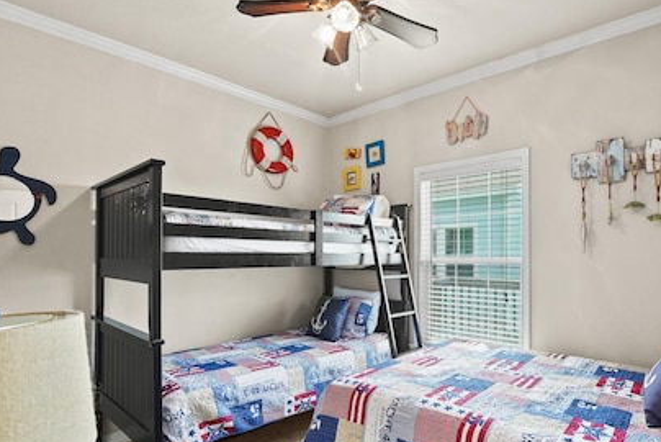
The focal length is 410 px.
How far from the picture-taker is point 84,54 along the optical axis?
308cm

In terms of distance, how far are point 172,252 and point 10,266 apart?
1.12 metres

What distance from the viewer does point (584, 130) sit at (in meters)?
2.58

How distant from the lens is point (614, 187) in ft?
7.88

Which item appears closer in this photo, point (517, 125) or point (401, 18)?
point (401, 18)

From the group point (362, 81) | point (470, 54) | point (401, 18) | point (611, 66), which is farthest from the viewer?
point (362, 81)

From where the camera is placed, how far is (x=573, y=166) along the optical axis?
8.47ft

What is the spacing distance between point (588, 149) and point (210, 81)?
287 centimetres

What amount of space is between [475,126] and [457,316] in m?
1.53

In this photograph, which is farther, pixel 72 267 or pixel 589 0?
pixel 72 267

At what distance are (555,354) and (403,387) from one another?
1.29m

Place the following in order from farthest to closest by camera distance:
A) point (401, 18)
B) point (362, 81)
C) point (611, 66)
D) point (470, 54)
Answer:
point (362, 81) > point (470, 54) > point (611, 66) > point (401, 18)

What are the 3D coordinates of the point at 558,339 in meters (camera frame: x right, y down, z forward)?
(1.58, 0.82, 2.59)

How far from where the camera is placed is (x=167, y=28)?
2.92 meters

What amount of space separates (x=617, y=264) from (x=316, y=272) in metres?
2.66

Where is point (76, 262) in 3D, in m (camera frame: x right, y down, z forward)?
(-1.62, 0.30, 2.95)

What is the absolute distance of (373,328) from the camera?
136 inches

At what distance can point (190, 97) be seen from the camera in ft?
11.5

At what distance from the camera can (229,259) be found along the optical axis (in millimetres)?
2582

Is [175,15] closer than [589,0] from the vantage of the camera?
No

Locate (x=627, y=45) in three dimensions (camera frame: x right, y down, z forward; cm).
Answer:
(185, -109, 245)

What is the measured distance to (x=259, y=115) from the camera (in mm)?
3912

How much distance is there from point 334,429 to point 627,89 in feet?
8.61
